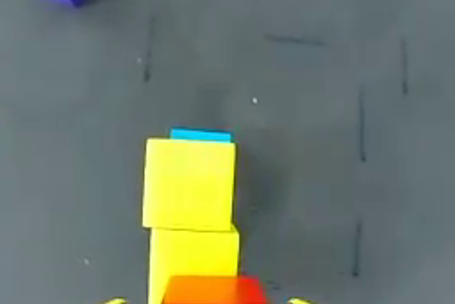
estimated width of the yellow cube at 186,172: 3 cm
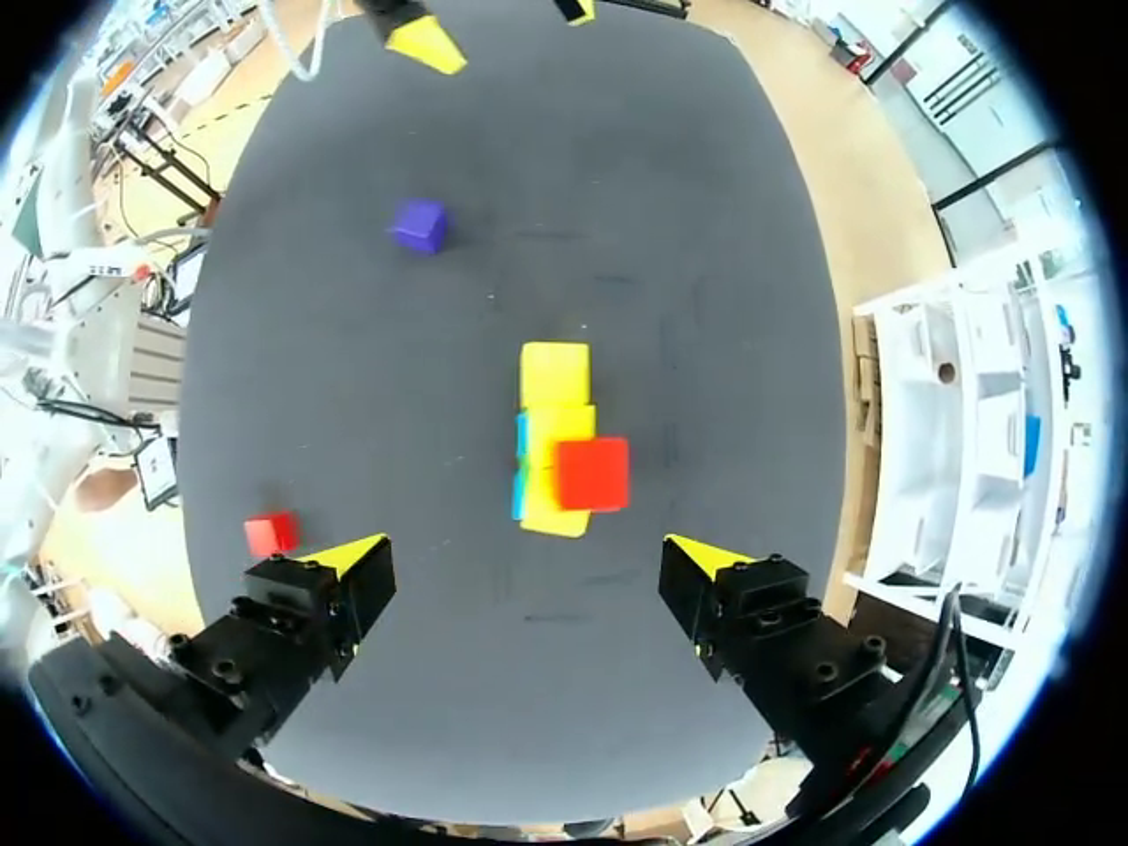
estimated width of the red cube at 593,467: 3 cm
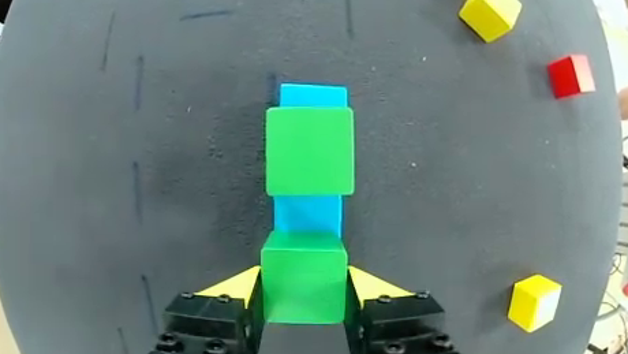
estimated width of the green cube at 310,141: 3 cm
